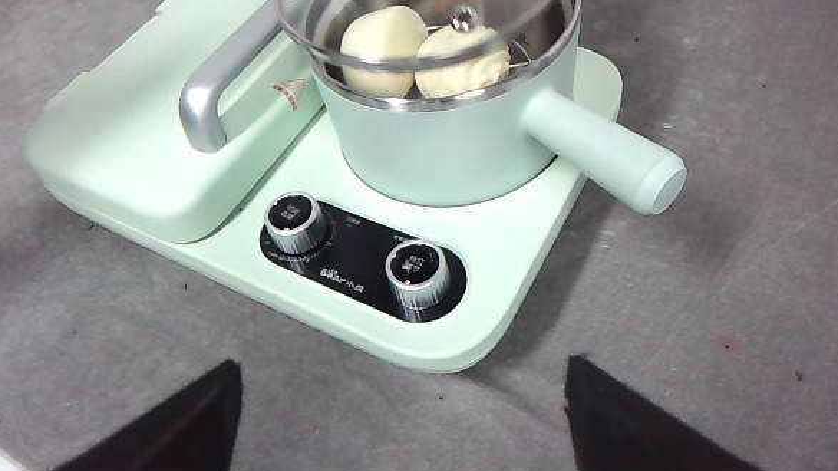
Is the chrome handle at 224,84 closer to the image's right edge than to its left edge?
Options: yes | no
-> no
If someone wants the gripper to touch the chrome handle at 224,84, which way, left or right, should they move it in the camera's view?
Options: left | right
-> left
